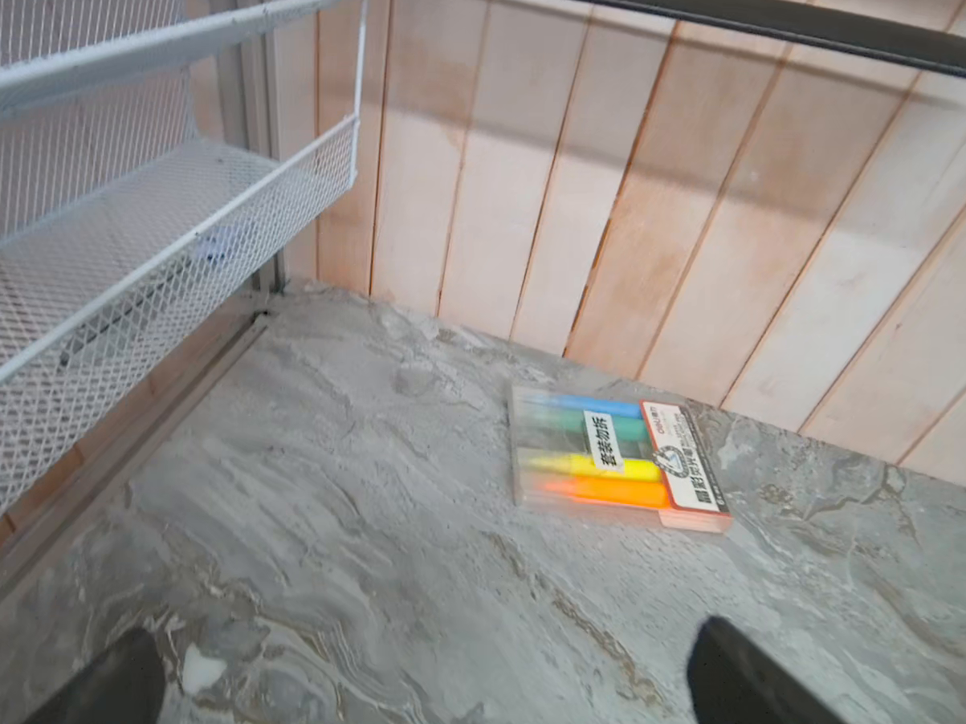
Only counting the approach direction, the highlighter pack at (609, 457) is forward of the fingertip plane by 22.1 centimeters.
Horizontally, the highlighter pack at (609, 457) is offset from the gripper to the right.
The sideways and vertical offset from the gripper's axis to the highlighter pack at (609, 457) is 11.9 centimeters to the right and 13.7 centimeters down.
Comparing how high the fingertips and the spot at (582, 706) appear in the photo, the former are higher.
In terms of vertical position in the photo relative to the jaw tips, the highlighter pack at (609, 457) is further up.
